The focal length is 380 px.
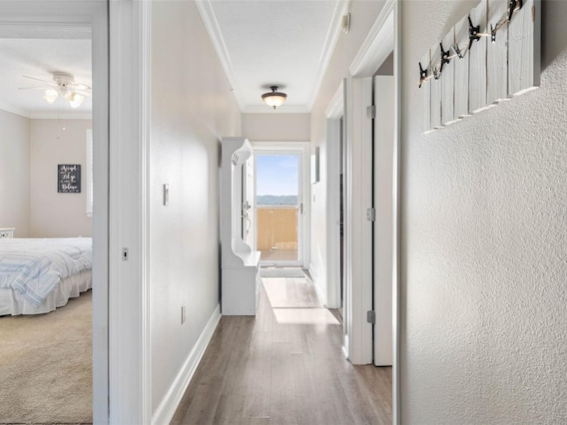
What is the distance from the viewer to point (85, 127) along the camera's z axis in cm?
674

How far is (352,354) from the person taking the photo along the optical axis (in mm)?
2673

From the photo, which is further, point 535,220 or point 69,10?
point 69,10

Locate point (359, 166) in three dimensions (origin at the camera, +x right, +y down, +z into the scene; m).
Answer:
(0.52, -0.32, 2.62)

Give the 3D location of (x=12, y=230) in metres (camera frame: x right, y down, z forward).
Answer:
(-4.38, 0.30, 6.02)

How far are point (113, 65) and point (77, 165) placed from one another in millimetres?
5925

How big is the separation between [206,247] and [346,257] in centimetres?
123

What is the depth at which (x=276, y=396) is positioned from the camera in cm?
221

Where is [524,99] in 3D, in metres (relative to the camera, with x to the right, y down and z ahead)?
(0.53, -0.25, 0.84)

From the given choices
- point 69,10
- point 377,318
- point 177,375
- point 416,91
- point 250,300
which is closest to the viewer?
point 416,91

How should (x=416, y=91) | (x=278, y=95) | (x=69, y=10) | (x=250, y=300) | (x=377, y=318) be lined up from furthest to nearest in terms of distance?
(x=278, y=95)
(x=250, y=300)
(x=377, y=318)
(x=69, y=10)
(x=416, y=91)

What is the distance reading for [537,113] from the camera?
81 cm

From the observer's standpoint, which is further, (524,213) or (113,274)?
(113,274)

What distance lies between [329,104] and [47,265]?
3424 mm

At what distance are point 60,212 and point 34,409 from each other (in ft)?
17.8

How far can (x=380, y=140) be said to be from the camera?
261cm

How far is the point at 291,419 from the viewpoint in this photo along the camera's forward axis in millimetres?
1968

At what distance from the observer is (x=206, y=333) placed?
309cm

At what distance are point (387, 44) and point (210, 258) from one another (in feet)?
7.52

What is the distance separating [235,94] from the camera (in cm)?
536

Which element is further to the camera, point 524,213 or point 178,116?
point 178,116

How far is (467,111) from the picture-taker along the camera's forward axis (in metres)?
1.02

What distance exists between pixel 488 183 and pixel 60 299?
4.45m
